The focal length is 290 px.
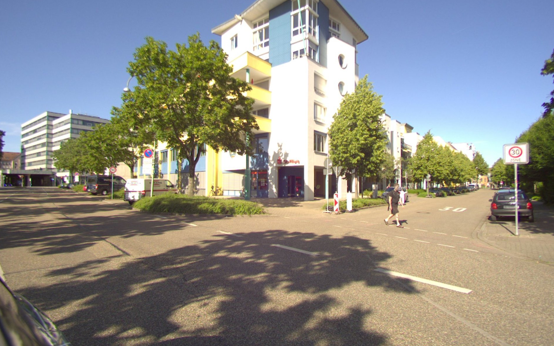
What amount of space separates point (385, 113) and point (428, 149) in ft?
85.2

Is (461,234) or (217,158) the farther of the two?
(217,158)

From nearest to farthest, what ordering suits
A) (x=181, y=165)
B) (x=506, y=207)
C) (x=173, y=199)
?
(x=506, y=207) < (x=173, y=199) < (x=181, y=165)

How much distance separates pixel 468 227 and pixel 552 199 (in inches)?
787

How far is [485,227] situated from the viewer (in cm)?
1198

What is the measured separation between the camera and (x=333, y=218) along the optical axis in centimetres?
1486

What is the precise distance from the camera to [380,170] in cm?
2283

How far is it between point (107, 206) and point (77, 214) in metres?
6.56

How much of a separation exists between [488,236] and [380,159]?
38.7 feet

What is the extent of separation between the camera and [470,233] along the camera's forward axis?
408 inches

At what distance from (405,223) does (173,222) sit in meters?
10.0

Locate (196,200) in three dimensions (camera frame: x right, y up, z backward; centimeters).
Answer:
(-484, -158, -1744)

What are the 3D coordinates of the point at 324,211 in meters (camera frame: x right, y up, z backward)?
(2.83, -2.26, -17.50)

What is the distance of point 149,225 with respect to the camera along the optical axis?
36.7ft

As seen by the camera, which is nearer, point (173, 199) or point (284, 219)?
point (284, 219)

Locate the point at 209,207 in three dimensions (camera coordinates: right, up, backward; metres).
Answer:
(-3.47, -1.72, -14.91)

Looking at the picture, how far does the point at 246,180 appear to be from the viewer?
26.3 metres

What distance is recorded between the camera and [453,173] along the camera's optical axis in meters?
57.0

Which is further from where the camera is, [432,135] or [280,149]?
[432,135]

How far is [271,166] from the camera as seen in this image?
92.8 ft

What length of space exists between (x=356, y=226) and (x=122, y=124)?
1016 inches

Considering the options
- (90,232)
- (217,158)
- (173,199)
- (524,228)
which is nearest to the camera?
(90,232)

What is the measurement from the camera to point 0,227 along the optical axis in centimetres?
1009
